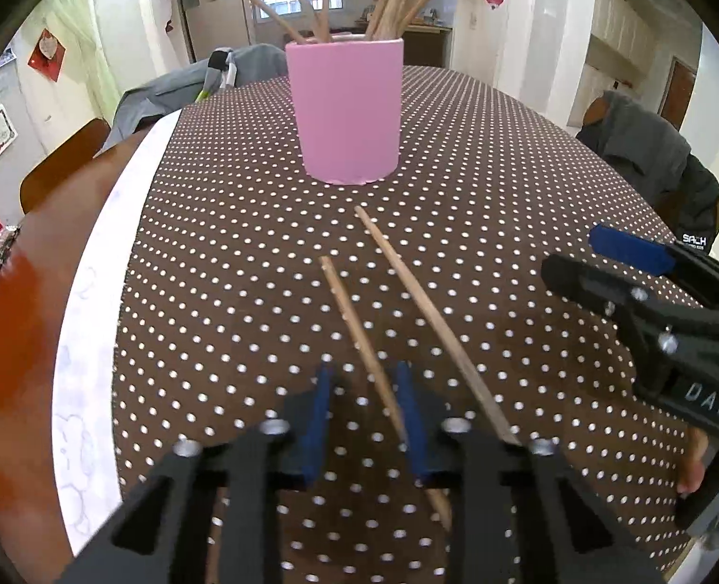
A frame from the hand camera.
Is the bench at pixel 501,181 less than 50 cm from the camera?
1) No
2) Yes

2

What distance separates pixel 505,313 from the camera?
1) 7.3 cm
2) 13.7 cm

2

What depth does the camera see pixel 491,142 at?
1) 7.7 cm
2) 13.9 cm
3) 25.1 cm

3

For this image, is the camera closer to pixel 546,384 or not, when compared with pixel 218,249?
1) Yes
2) No

1

Could you tell me how far apart pixel 505,313 and the bench at pixel 501,181 really are?
1) 7.1 cm
2) 13.2 cm

2

Of pixel 560,440 and pixel 366,148, which has the smaller depth?
1) pixel 366,148
2) pixel 560,440

2

Where along the depth axis is pixel 192,261, counting from the camera?
1) 16.1 cm
2) 34.7 cm

1

If you measured straight from pixel 560,440 to pixel 366,148 with a ruler, what would you get?
1) 20.4 cm
2) 43.2 cm
3) 91.5 cm
4) 9.6 cm

1

